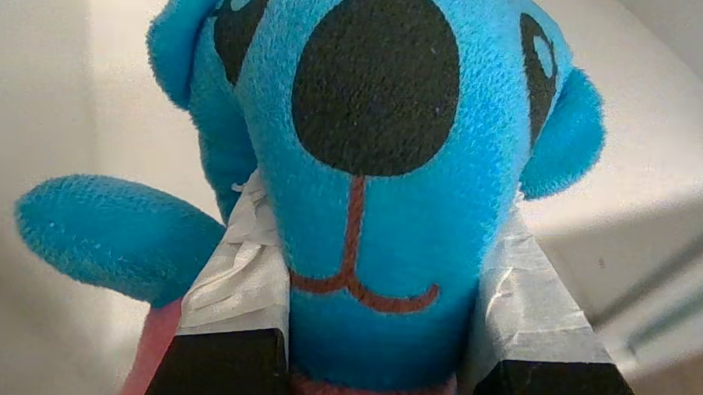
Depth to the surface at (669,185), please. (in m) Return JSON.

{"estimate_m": 0.602}

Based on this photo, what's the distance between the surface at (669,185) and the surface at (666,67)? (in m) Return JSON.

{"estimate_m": 0.257}

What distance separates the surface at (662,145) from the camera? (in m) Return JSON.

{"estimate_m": 0.648}

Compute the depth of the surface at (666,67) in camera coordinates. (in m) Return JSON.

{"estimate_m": 0.761}

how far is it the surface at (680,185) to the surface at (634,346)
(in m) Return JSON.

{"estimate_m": 0.382}

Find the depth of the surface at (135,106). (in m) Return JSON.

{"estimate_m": 0.587}

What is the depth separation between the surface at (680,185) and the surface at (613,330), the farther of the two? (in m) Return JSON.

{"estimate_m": 0.303}

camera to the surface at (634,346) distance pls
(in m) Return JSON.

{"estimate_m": 0.867}

